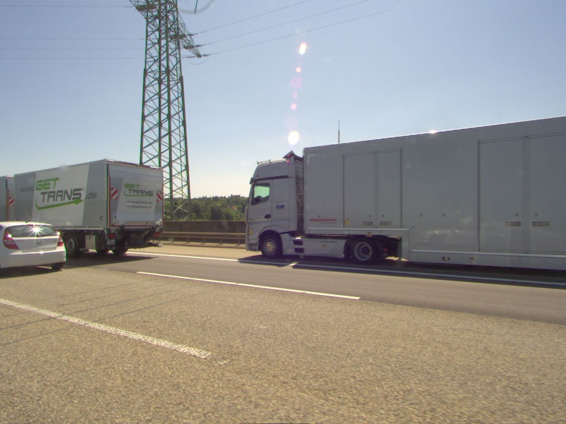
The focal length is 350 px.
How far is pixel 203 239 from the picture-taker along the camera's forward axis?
72.4ft

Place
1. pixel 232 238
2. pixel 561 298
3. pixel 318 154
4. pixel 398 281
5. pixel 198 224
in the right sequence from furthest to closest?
pixel 198 224, pixel 232 238, pixel 318 154, pixel 398 281, pixel 561 298

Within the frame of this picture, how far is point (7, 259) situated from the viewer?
928 cm

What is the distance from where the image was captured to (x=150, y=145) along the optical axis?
5986 cm

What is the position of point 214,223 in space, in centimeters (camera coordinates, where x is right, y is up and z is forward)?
(-429, -70, 2159)

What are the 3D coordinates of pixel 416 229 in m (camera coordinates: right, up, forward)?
(4.12, -0.53, 10.79)

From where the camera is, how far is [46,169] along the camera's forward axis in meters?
14.7

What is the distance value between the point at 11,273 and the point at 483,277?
13199mm

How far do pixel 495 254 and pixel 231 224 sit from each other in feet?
47.0

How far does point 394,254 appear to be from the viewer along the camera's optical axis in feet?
37.5

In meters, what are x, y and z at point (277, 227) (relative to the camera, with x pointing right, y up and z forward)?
(-0.20, -0.58, 13.39)

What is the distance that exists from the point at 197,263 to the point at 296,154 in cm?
534

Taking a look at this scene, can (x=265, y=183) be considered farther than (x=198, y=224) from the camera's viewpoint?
No

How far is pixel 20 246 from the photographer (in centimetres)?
945

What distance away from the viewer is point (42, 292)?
7307mm

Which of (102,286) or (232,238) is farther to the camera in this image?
(232,238)

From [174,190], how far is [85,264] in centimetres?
5260

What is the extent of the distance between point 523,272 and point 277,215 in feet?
26.2

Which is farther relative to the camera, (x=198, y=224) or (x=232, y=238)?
(x=198, y=224)

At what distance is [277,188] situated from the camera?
1343cm

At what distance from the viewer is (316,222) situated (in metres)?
12.5

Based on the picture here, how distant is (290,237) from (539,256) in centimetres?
752

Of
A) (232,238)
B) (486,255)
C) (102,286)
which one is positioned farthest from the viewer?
(232,238)
